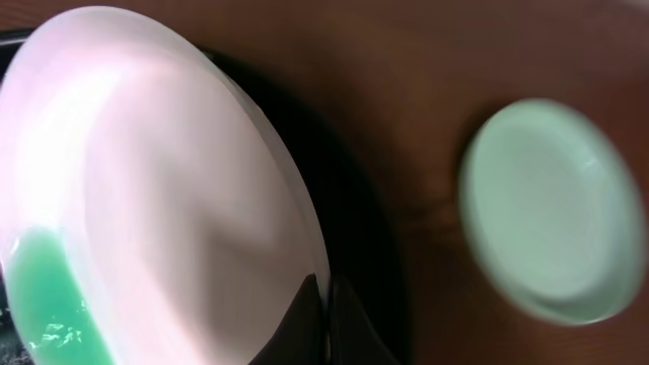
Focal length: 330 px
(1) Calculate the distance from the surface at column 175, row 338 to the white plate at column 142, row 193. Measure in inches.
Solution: roughly 2.2 in
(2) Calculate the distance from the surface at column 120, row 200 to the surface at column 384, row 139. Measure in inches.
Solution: roughly 8.1 in
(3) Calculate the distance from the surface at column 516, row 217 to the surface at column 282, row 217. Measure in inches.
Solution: roughly 10.4 in
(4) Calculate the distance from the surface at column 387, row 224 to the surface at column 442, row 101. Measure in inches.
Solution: roughly 5.2 in
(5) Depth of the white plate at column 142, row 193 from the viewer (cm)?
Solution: roughly 11.6 cm
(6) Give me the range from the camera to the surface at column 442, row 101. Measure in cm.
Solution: roughly 30.5 cm
